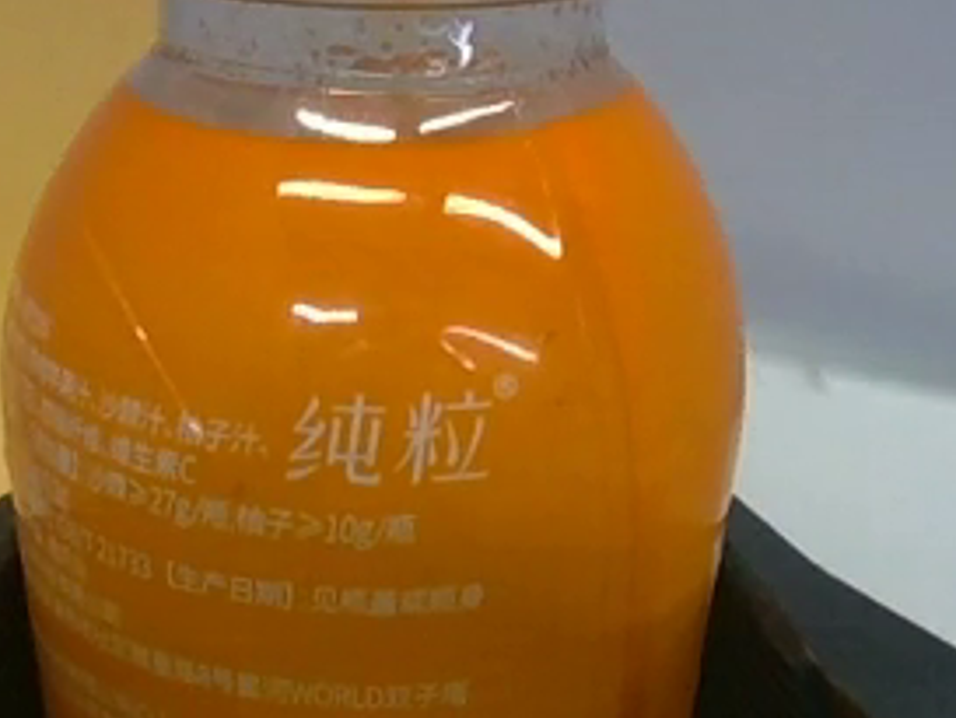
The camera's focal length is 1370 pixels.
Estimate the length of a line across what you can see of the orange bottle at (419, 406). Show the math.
Physical size: about 5.7 cm
Edges: (4, 396), (739, 415)
Apparent size = sqrt((739 - 4)^2 + (415 - 396)^2) = 735 px
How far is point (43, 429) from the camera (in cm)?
10.0
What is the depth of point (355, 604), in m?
0.094
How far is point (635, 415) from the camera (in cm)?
9.7
